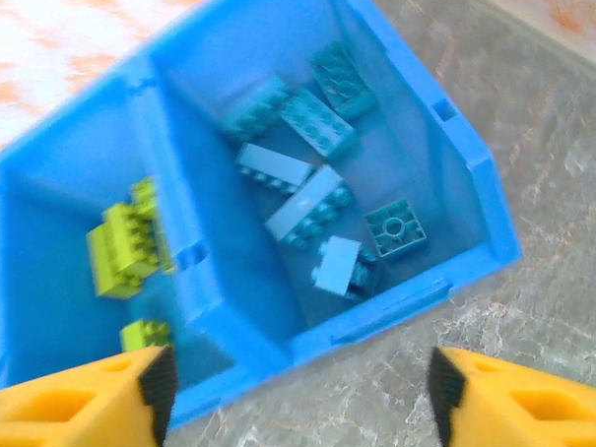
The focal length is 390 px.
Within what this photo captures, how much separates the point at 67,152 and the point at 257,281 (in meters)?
0.201

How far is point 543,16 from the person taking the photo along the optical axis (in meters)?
0.328

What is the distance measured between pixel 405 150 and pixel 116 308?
277mm

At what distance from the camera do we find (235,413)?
287mm

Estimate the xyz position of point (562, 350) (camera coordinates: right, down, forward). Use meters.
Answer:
(0.156, 0.075, 0.225)

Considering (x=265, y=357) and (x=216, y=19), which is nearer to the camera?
(x=265, y=357)

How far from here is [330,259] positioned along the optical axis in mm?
223

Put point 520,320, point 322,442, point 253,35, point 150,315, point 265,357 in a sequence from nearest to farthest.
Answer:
point 265,357 < point 520,320 < point 322,442 < point 253,35 < point 150,315

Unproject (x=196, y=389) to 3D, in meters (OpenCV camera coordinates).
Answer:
(-0.064, 0.105, 0.244)

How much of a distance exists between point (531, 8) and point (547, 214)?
0.207 meters

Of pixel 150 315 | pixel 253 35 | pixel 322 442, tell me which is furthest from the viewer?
pixel 150 315

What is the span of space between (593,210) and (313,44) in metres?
0.234

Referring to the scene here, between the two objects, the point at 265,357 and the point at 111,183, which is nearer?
the point at 265,357

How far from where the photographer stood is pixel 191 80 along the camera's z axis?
0.299 meters

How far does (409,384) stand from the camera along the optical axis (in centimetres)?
25.0

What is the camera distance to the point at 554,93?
0.886 ft

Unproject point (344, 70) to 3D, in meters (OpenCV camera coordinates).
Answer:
(0.038, -0.126, 0.314)

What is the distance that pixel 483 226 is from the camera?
0.196 metres

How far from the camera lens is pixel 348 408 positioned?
25.9 centimetres

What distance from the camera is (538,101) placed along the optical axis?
27.3 centimetres

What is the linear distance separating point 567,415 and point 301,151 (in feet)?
0.923

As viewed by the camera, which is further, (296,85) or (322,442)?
(296,85)

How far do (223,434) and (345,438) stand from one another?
0.307 ft
